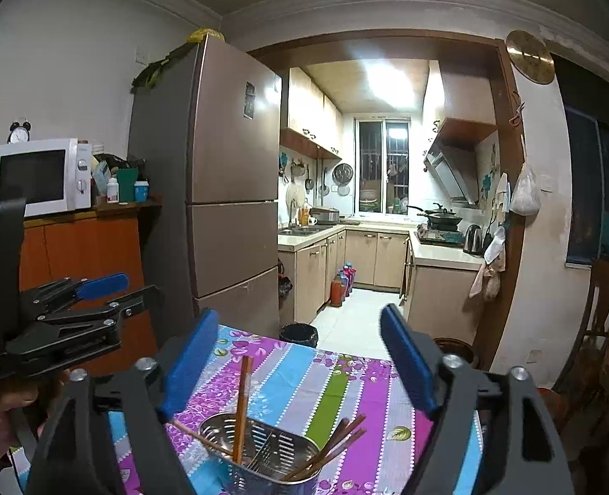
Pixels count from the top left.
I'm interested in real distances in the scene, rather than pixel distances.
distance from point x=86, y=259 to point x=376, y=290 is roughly 299.3 centimeters
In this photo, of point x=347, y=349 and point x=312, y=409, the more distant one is point x=347, y=349.
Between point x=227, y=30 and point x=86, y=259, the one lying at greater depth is point x=227, y=30.
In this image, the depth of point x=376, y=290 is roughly 310.5 centimeters.
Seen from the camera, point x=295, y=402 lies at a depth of 45.9 centimeters.
